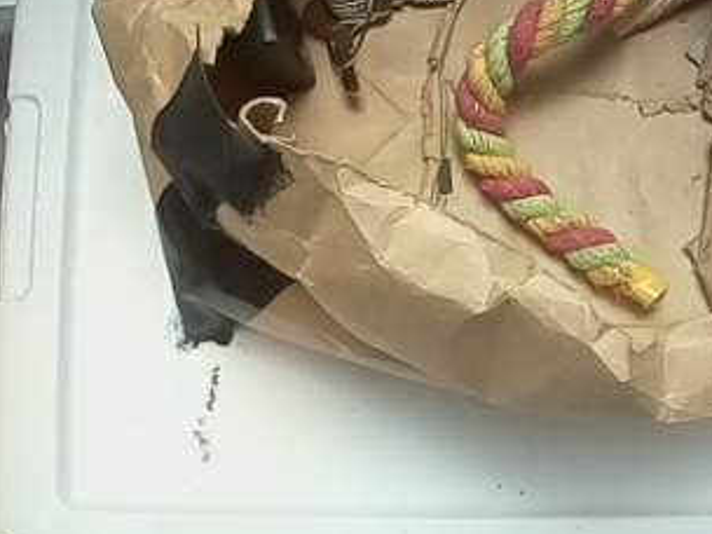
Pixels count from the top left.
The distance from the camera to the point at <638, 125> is 29.7 cm.
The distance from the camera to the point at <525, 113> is 30.1 cm.
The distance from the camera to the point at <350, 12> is 31.4 cm.
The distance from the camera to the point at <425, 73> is 30.6 cm.
